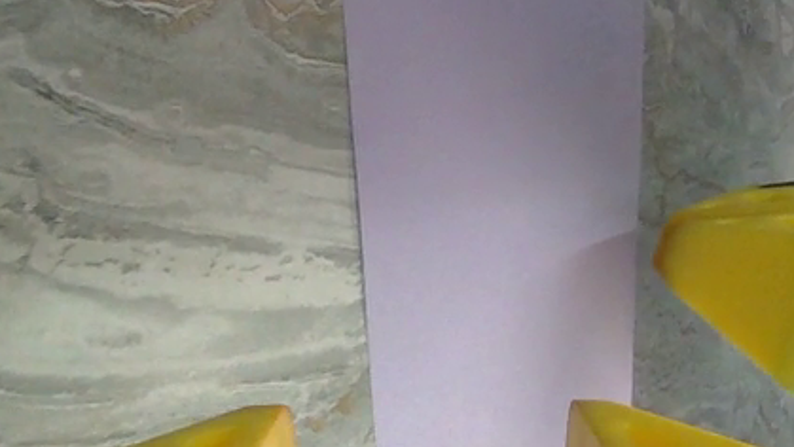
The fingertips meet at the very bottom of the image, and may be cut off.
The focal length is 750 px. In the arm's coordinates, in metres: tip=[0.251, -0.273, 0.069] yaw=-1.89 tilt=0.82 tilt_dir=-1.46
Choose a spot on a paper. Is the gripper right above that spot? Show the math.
Paper: pixel (493, 105)
Going straight down, the gripper lands at: (210, 329)
Gap right in the image ≈ 0.073 m
Gap up in the image ≈ 0.037 m
Image right, in the arm's axes = (cos(yaw), sin(yaw)) = (cos(-1.89), sin(-1.89)) = (-0.314, -0.949)
Image up, in the arm's axes = (-sin(yaw), cos(yaw)) = (0.949, -0.314)
Move = gap right × image right + gap up × image up = 0.073 × (-0.314, -0.949) + 0.037 × (0.949, -0.314) = (0.012, -0.081) m
Goal = tip + move = (0.251, -0.273) + (0.012, -0.081) = (0.263, -0.354) m
Distance to move = √(0.012² + (-0.081)²) = 0.082 m
Lined up (within 0.02 m)? 0.082 ≥ 0.02, so no
